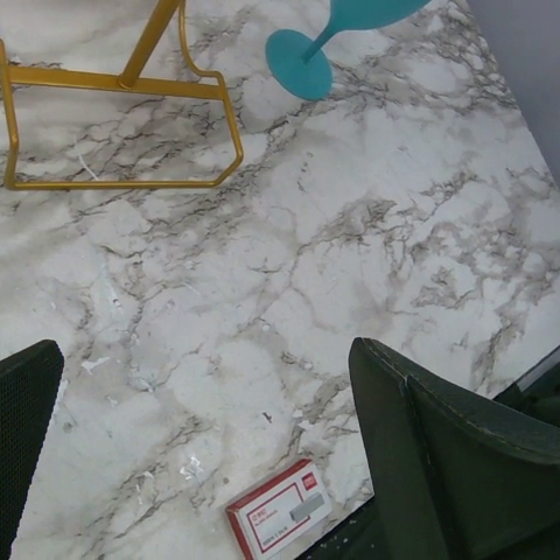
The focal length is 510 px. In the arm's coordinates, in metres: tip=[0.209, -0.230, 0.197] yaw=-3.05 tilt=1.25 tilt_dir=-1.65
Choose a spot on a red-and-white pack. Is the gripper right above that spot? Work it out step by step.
Red-and-white pack: at (284, 506)
Where the gripper would land: (76, 407)
Gap right in the image ≈ 0.137 m
Gap up in the image ≈ -0.060 m
Image right, in the arm's axes = (cos(yaw), sin(yaw)) = (cos(-3.05), sin(-3.05)) = (-0.996, -0.091)
Image up, in the arm's axes = (-sin(yaw), cos(yaw)) = (0.091, -0.996)
Move = gap right × image right + gap up × image up = 0.137 × (-0.996, -0.091) + (-0.060) × (0.091, -0.996) = (-0.142, 0.047) m
Target = tip + move = (0.209, -0.230) + (-0.142, 0.047) = (0.067, -0.183) m
Length of the move = √((-0.142)² + 0.047²) = 0.150 m
Lined up (within 0.02 m)? 0.150 ≥ 0.02, so no
